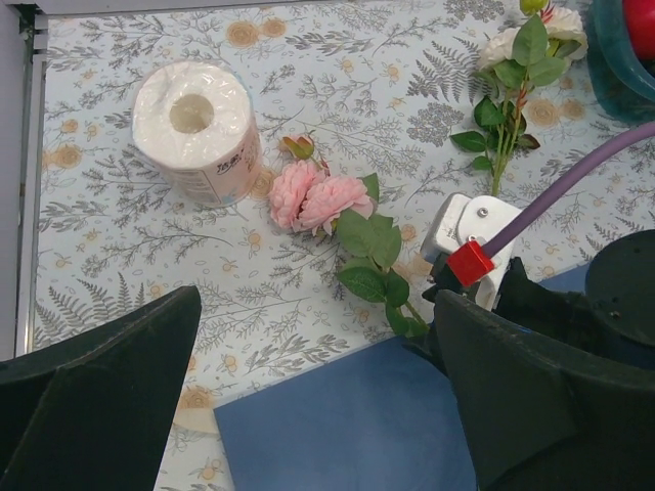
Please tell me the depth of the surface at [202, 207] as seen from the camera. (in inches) ~17.6in
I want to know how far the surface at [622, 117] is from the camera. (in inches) ~19.4in
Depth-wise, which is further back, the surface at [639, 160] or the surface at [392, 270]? the surface at [639, 160]
